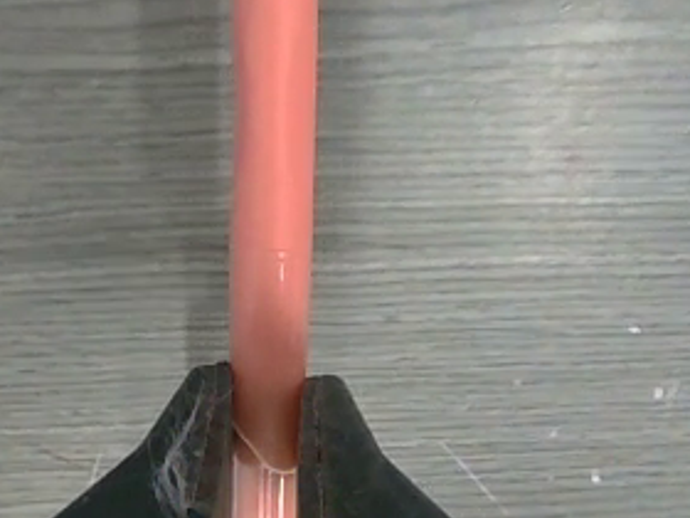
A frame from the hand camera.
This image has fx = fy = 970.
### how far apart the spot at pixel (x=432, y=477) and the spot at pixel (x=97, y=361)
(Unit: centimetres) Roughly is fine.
7 centimetres

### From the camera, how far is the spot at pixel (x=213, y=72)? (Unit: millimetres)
The depth is 149 millimetres.

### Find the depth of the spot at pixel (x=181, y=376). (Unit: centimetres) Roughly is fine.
Looks like 17 centimetres.

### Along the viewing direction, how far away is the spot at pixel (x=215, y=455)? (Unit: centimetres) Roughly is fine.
Its depth is about 12 centimetres.

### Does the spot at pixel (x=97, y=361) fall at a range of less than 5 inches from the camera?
no

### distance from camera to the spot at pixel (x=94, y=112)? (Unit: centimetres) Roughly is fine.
Close to 15 centimetres.

